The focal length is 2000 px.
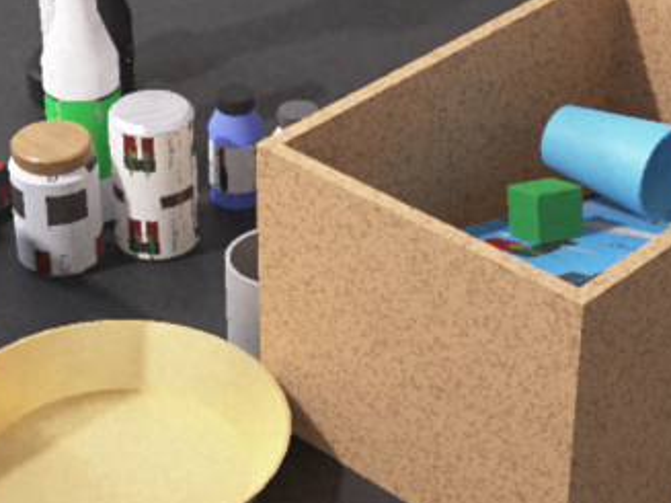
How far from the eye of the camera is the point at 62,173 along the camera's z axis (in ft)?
4.920

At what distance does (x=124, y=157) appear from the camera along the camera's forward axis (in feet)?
4.994

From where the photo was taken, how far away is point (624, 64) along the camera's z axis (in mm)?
1544

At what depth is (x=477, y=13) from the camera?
1928 millimetres

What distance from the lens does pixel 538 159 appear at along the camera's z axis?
1.530 m
